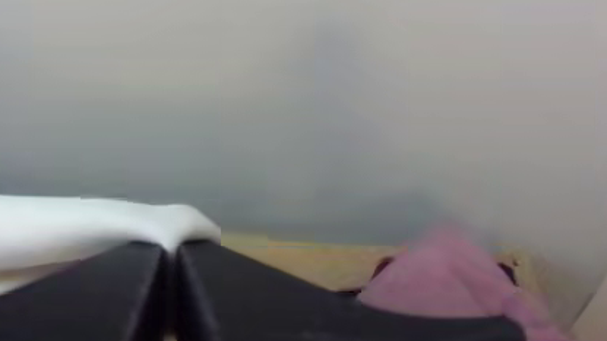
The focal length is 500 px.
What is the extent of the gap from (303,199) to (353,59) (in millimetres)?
191

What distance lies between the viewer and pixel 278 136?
1.807 feet

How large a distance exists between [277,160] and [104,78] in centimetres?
21.2

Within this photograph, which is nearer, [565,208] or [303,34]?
[303,34]

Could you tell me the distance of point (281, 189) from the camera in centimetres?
59.8

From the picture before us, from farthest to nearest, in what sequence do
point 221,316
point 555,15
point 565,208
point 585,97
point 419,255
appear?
point 565,208, point 585,97, point 555,15, point 419,255, point 221,316

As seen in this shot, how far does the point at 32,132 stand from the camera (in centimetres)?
53.6

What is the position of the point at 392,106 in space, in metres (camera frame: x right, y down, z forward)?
(0.097, -0.066, 0.531)

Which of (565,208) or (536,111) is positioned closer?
(536,111)

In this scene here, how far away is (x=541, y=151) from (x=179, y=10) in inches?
18.00

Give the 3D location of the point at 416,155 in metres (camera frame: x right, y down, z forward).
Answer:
(0.131, -0.014, 0.573)

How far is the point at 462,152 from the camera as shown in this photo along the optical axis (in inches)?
22.63

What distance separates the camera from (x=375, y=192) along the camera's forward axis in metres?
0.606

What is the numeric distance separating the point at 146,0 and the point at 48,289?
440 mm

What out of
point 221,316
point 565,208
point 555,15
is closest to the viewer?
point 221,316

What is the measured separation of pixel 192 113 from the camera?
1.732 feet

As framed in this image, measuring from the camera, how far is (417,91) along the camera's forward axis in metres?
0.521

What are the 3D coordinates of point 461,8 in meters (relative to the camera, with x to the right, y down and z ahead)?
(0.162, -0.151, 0.461)

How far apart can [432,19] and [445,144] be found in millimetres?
154

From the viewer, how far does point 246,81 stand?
50.6 centimetres

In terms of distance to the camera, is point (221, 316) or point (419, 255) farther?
point (419, 255)

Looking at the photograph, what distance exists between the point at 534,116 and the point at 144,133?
1.489 feet

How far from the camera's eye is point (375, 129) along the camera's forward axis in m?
0.549
